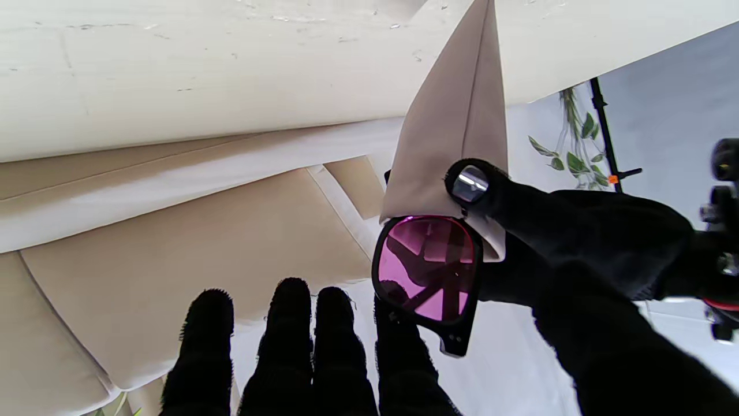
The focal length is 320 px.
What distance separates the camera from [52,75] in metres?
0.223

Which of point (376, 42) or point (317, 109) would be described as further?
point (317, 109)

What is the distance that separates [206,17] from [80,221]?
0.332m

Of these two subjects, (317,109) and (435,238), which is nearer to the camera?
(435,238)

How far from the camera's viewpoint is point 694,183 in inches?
35.42

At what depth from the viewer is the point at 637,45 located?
53.0 centimetres

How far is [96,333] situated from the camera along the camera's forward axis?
37.9 cm

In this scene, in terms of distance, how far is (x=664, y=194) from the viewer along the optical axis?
37.63 inches

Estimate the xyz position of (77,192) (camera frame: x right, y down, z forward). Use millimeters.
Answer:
(-343, -18, 382)

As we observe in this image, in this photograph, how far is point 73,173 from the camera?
38.4cm

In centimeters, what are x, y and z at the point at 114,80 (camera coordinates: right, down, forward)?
(-19.4, -10.2, 25.0)

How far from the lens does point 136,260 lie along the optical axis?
0.417 metres

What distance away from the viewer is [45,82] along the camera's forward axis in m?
0.226

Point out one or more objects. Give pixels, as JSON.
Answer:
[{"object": "glasses", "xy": [429, 269]}, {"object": "pouch", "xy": [455, 132]}]

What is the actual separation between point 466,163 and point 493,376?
599 mm

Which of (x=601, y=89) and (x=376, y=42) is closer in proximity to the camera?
(x=376, y=42)

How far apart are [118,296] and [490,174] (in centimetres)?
46.4

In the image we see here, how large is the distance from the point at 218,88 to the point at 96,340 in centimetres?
33.7
